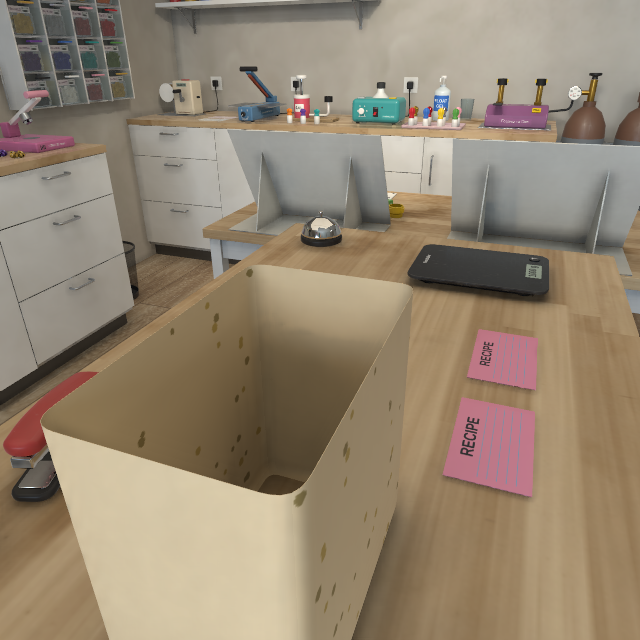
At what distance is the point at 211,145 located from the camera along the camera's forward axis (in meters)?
3.019

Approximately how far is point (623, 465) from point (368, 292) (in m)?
0.311

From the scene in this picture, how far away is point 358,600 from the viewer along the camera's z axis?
13.11 inches

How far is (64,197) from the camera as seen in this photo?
6.898 ft

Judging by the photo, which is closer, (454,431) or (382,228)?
(454,431)

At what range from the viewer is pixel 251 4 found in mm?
3048

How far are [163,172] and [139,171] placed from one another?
182 millimetres

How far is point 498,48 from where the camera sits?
279.7 centimetres

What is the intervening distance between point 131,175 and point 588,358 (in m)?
3.161

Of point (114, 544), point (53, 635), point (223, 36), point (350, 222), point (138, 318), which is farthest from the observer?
point (223, 36)

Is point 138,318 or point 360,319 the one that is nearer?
point 360,319

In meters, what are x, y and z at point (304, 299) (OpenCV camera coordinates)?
(-0.012, -0.015, 0.393)

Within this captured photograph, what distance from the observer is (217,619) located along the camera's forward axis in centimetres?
23.7

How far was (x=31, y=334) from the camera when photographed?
6.750 ft

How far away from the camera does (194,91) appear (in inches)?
126.08

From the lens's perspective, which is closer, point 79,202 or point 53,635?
point 53,635

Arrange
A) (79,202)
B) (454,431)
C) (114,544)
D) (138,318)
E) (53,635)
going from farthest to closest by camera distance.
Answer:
(138,318) → (79,202) → (454,431) → (53,635) → (114,544)

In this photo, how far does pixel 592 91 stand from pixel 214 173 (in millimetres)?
2060

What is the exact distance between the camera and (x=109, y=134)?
303.8cm

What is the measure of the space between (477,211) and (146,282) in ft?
7.599

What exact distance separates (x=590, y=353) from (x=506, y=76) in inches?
104.60

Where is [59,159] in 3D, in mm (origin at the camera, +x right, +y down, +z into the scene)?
(-1019, -628, 2043)

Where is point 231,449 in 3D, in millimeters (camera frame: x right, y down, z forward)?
(-70, 102, 413)
